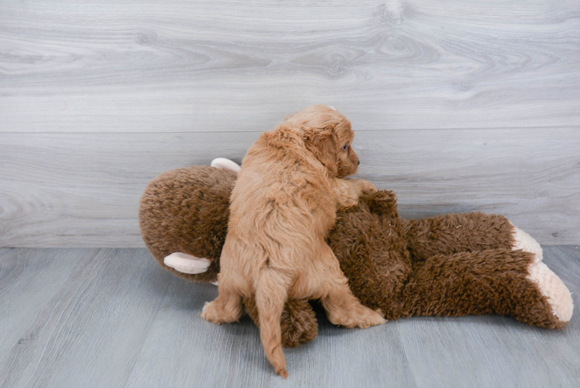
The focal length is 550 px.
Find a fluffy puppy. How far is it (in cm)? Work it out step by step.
Pixel: (291, 225)
Edge pixels: (277, 372), (315, 105)
Span in the image = √((315 − 277)² + (372 − 105)²) = 270 px
Actual span ≈ 35.1 cm
Depth = focal length × actual span ÷ span in the image = 550 × 35.1 ÷ 270 = 71.5 cm
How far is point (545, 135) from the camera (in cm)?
87.9
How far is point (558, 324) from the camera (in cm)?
72.7
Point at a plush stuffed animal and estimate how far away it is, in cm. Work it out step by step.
Pixel: (367, 256)
Edge pixels: (139, 215), (568, 292)
Span in the image = √((568 − 139)² + (292 − 215)²) = 436 px
Actual span ≈ 60.9 cm
Depth = focal length × actual span ÷ span in the image = 550 × 60.9 ÷ 436 = 76.8 cm
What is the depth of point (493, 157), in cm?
89.0
